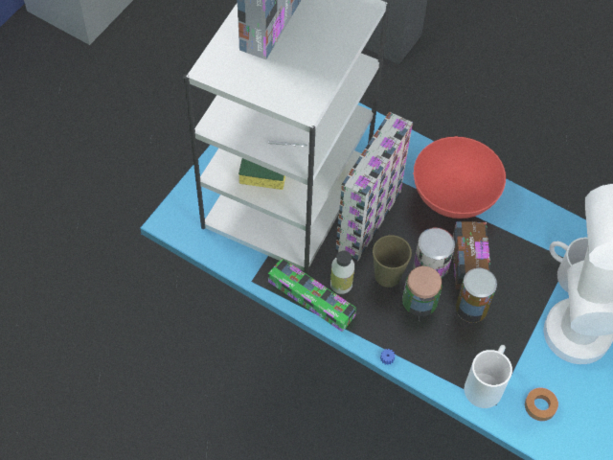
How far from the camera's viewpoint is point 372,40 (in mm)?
3671

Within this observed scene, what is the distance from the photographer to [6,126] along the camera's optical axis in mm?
3532

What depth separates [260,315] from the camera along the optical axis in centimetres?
321.1

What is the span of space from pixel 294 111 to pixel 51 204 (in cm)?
164.9

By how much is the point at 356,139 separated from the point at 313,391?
1.017 m

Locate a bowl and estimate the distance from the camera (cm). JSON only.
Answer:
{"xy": [459, 176], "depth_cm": 247.7}

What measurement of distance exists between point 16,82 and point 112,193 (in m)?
0.544

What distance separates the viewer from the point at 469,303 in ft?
7.320

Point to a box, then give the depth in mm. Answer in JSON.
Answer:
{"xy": [311, 294], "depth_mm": 2282}

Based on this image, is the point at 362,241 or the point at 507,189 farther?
the point at 507,189

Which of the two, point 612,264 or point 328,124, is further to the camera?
point 328,124

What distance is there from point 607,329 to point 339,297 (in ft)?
1.743

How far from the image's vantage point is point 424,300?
2239 millimetres

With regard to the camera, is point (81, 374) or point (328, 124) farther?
point (81, 374)

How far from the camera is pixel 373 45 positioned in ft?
12.099

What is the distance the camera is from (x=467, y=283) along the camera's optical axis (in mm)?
2208

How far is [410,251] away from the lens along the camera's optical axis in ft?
7.437

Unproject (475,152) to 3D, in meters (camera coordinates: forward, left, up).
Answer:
(2.456, -0.372, 0.170)

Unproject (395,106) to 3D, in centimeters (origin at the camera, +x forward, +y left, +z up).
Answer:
(360.4, -28.6, 39.7)
